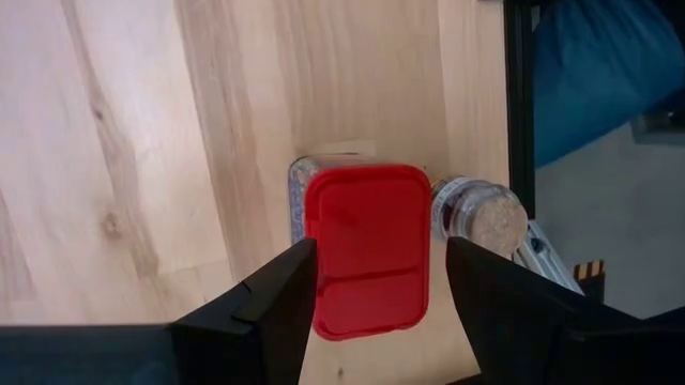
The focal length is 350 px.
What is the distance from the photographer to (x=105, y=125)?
0.17 meters

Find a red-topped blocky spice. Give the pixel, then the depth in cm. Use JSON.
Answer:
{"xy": [367, 248], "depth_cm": 12.4}

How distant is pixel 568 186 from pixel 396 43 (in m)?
1.12

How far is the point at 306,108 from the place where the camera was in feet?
0.62

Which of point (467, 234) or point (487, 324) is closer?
point (487, 324)

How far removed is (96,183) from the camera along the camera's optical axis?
17.1 cm

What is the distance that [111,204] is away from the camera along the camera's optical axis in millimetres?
174

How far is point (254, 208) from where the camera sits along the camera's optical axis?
19.2cm

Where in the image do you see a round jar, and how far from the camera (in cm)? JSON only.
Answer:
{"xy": [483, 214], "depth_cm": 16.1}

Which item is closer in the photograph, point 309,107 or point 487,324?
point 487,324

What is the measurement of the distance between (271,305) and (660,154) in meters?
1.56

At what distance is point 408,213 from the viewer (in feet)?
0.41

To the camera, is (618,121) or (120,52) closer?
(120,52)

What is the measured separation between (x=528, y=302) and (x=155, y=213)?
0.18 metres

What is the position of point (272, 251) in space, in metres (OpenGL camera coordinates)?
(-0.042, -0.032, -0.200)

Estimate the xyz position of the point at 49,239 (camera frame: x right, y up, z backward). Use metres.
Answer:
(-0.146, -0.021, -0.170)

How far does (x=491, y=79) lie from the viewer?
21.5 centimetres

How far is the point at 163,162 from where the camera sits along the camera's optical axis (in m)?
0.18

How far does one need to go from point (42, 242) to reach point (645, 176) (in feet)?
5.08
